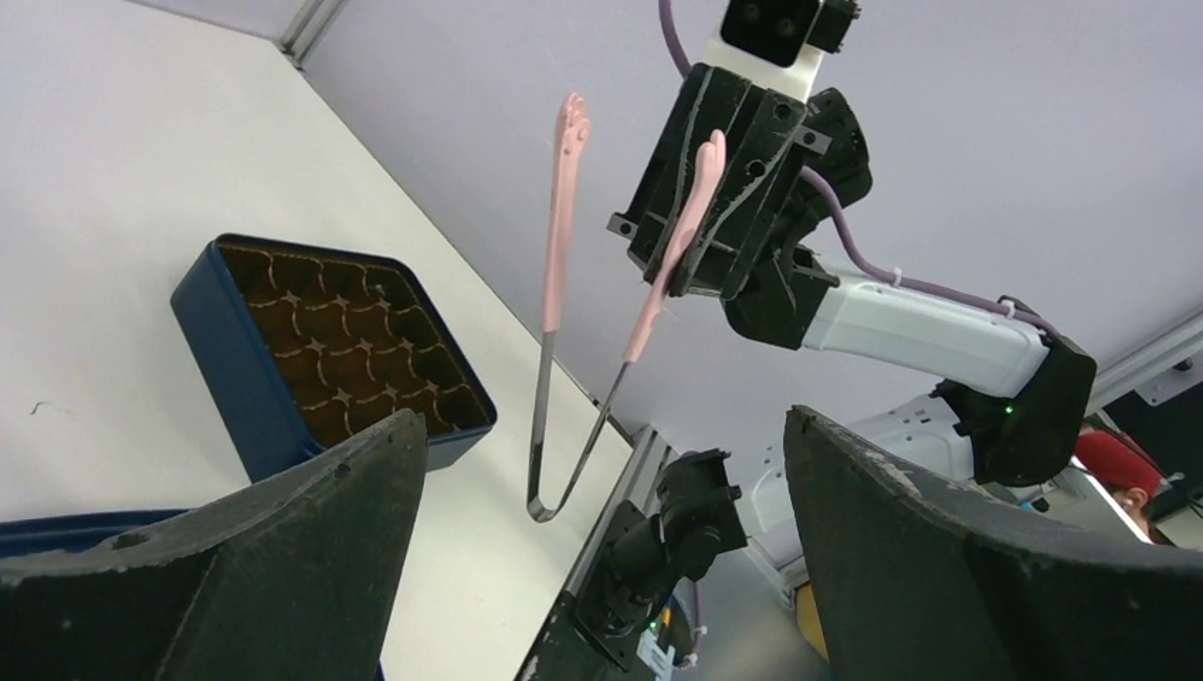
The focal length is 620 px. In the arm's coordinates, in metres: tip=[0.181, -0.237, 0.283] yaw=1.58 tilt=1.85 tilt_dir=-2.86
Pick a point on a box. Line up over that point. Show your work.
Box: at (324, 346)
Spot straight below the gripper: below the image
Gap right in the image ≈ -0.062 m
Gap up in the image ≈ 0.263 m
Image right, in the arm's axes = (cos(yaw), sin(yaw)) = (cos(1.58), sin(1.58)) = (-0.009, 1.000)
Image up, in the arm's axes = (-sin(yaw), cos(yaw)) = (-1.000, -0.009)
Move = gap right × image right + gap up × image up = -0.062 × (-0.009, 1.000) + 0.263 × (-1.000, -0.009) = (-0.262, -0.064) m
Goal = tip + move = (0.181, -0.237) + (-0.262, -0.064) = (-0.081, -0.301) m
Distance to move = √((-0.262)² + (-0.064)²) = 0.270 m
Lined up before the move (within 0.02 m)? 0.270 ≥ 0.02, so no
